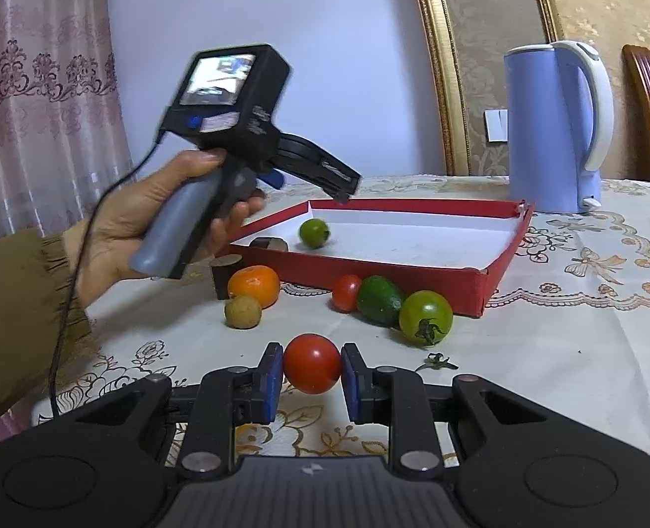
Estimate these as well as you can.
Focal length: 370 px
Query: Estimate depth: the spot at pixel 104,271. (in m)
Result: approx. 0.219 meters
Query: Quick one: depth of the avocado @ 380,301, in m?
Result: approx. 0.251 meters
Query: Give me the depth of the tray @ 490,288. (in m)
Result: approx. 0.247 meters
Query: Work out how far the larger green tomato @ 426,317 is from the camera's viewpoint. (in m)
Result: approx. 0.214 meters
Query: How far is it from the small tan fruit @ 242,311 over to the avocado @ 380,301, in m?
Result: approx. 0.103 meters
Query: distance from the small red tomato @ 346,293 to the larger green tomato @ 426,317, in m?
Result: approx. 0.079 meters
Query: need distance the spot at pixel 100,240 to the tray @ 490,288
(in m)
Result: approx. 0.271 meters
